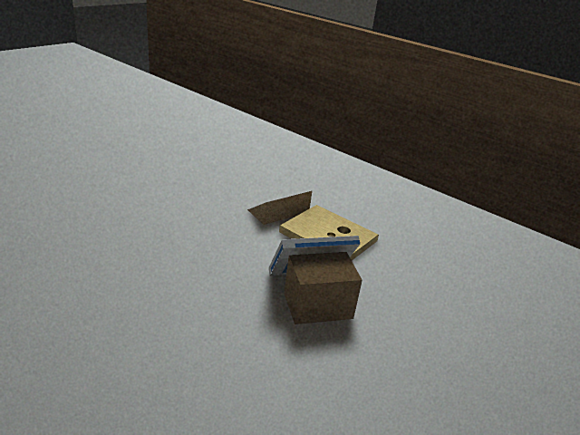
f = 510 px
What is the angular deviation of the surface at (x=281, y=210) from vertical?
0°.
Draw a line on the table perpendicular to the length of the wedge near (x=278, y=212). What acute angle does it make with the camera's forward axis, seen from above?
35°.
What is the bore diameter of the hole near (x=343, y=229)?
1.8 centimetres.
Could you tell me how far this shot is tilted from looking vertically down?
59°.
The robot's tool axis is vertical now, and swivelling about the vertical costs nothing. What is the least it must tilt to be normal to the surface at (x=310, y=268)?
0°.
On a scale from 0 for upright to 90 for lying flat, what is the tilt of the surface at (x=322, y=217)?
90°.
